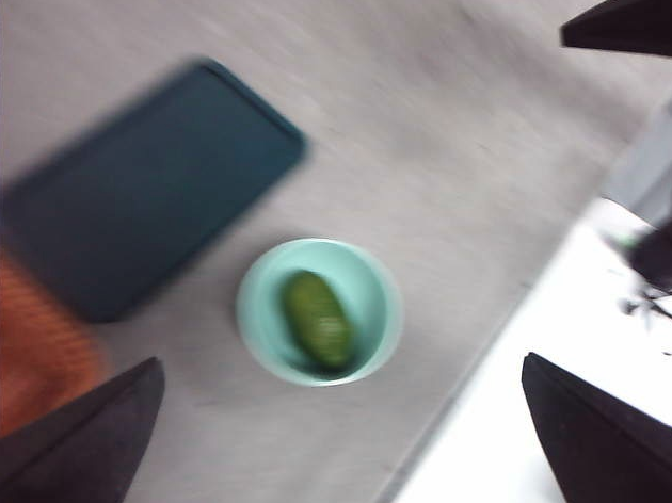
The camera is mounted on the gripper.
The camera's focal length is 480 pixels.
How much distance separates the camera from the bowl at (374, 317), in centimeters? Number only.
40.8
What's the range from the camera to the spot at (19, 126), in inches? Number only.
18.7
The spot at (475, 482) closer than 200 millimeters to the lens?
no
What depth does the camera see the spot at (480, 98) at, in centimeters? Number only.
56.4
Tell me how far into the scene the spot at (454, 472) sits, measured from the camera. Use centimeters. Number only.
39.9
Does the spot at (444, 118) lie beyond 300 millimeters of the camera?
yes
